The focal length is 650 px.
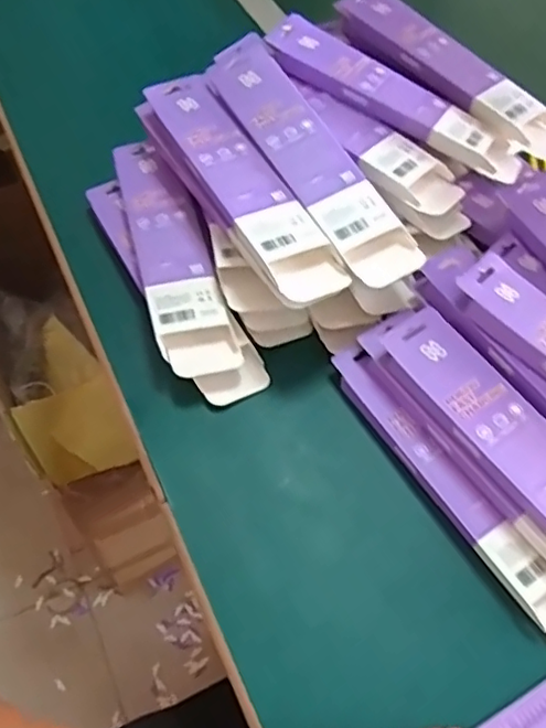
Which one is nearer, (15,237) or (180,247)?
(180,247)

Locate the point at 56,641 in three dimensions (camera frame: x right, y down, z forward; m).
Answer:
(-0.336, 0.431, 1.053)

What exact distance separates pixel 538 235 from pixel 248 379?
9.31 inches

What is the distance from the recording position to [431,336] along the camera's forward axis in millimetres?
434

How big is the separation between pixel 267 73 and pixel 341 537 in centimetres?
34.1

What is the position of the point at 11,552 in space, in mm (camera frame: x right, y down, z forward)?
(-435, 312, 1121)

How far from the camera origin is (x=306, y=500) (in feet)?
1.457

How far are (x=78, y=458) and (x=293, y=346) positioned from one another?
19.35 inches

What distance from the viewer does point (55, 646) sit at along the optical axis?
1050mm

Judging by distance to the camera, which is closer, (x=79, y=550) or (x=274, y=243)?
(x=274, y=243)

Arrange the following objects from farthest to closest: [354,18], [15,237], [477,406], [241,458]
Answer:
[15,237] > [354,18] > [241,458] > [477,406]

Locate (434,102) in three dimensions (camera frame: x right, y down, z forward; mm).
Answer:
(131, -214, 517)

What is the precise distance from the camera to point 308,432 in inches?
17.95

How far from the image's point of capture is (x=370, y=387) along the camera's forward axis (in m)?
0.447

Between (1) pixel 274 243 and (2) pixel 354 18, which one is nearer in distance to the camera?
(1) pixel 274 243

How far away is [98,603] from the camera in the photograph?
1077mm

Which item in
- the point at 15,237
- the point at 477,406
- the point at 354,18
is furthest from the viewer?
the point at 15,237

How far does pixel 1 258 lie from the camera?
3.491 feet

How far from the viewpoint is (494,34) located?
108.8 cm

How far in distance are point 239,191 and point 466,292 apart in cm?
17.0

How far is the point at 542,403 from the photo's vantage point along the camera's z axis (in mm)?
418

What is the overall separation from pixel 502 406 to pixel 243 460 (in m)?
0.176

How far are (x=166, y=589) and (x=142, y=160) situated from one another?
78.2 centimetres
